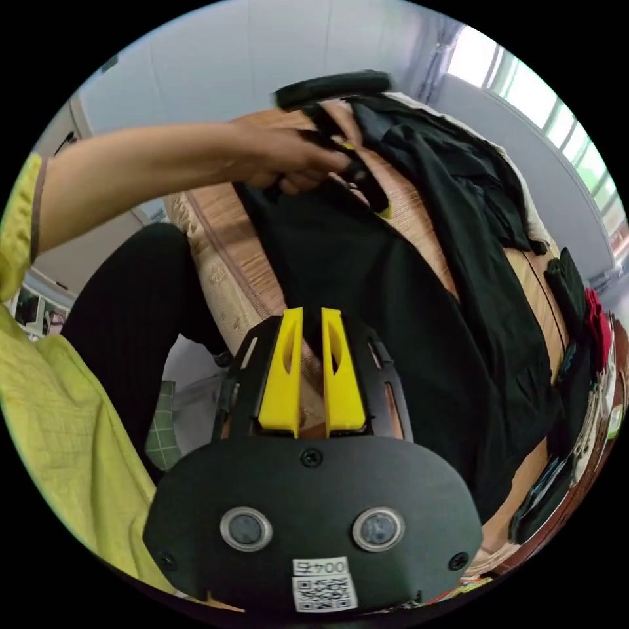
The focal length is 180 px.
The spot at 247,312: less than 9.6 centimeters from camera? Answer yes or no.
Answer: No
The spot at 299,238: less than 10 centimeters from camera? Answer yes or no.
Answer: No
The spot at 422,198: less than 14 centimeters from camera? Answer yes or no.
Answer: No
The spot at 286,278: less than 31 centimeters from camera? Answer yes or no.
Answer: Yes
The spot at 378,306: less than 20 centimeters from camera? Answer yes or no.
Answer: No
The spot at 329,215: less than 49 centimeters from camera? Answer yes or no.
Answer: Yes
